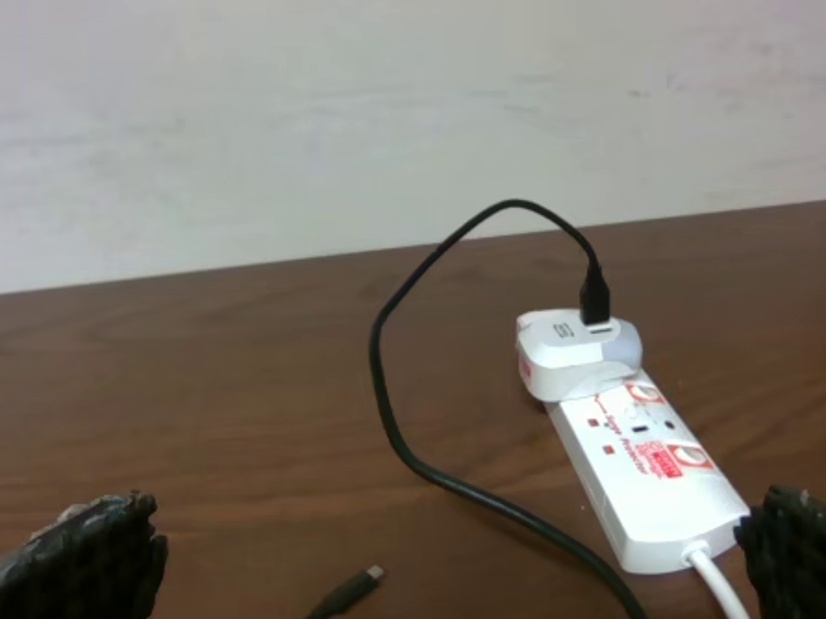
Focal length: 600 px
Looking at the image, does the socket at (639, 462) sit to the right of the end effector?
yes
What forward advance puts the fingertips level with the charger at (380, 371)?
around 30.5 cm
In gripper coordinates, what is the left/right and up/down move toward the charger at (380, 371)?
4.3 cm to the left; 13.3 cm down
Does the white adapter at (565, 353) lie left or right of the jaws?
right
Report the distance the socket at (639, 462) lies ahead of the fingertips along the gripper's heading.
around 17.7 cm
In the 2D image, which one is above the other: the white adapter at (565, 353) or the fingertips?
the white adapter at (565, 353)
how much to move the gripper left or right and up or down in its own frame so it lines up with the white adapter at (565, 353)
7.0 cm to the right; 8.2 cm down
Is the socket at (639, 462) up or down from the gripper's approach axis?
down
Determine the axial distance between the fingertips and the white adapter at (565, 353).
around 23.4 cm
